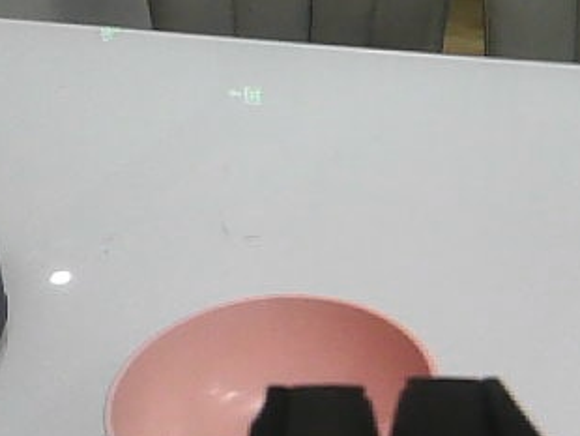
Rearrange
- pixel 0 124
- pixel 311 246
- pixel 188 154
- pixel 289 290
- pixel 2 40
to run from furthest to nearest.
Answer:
pixel 2 40
pixel 0 124
pixel 188 154
pixel 311 246
pixel 289 290

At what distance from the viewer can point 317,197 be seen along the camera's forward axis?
0.648 metres

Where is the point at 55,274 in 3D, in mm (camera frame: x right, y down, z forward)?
(-142, 34, 576)

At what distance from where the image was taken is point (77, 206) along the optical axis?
0.656m

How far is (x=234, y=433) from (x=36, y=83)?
550 mm

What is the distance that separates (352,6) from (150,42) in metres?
0.462

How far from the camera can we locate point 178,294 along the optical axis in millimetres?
550

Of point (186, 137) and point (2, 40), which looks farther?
point (2, 40)

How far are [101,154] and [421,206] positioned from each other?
0.261 metres

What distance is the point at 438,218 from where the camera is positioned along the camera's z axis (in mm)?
611

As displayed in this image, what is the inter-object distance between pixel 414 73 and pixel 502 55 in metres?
0.378

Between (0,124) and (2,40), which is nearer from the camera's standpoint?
(0,124)

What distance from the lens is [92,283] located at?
0.565 meters

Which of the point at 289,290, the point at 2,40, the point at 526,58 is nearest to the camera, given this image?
the point at 289,290

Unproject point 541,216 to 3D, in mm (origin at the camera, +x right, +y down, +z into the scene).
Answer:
(168, -1, 606)

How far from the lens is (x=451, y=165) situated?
68.2cm

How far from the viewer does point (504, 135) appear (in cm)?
72.4

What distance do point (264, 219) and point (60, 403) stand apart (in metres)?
0.204

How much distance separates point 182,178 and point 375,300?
0.707 ft

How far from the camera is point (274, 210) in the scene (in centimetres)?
63.5

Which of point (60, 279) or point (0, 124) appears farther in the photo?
point (0, 124)

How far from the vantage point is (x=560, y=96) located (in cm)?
78.9

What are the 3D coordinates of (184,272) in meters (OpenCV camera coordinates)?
(-0.064, 0.033, 0.571)
